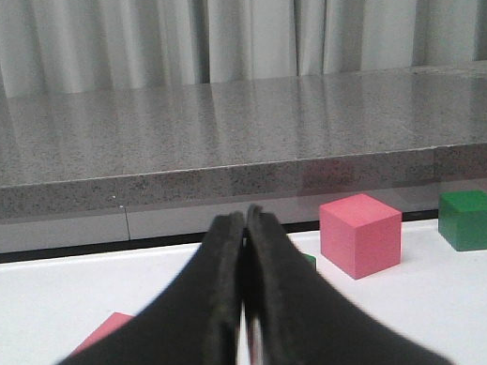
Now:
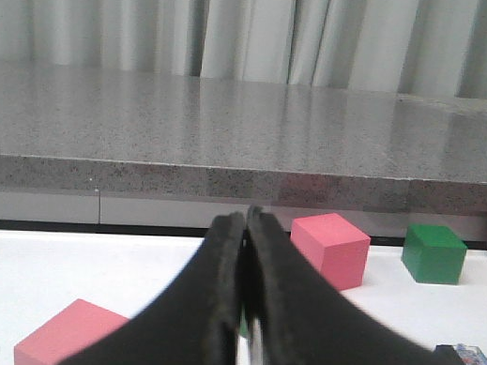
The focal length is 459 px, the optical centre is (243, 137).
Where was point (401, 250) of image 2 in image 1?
[436, 221]
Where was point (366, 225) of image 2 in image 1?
[397, 201]
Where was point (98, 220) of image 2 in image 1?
[128, 236]
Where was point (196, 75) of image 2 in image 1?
[206, 82]
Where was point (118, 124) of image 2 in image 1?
[134, 139]
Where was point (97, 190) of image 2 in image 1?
[122, 207]
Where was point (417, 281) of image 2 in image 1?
[457, 250]
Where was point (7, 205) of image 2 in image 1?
[37, 233]
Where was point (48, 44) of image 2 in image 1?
[59, 75]
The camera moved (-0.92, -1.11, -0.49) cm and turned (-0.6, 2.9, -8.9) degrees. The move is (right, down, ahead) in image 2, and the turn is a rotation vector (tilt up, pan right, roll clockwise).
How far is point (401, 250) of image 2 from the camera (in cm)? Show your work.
Match in image 1: (436, 221)
Lens distortion: small
With the camera's turn undone = (436, 221) rotated by (0.6, -2.9, 8.9) degrees = (394, 241)
Disparity in y = 241 − 250 = -9 px, too small to triangulate
Estimated depth ≈ 58.8 cm
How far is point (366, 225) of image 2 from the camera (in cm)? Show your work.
Match in image 1: (397, 201)
Lens distortion: small
With the camera's turn undone = (397, 201) rotated by (0.6, -2.9, 8.9) degrees = (360, 216)
Disparity in y = 216 − 225 = -9 px, too small to triangulate
Estimated depth ≈ 57.9 cm
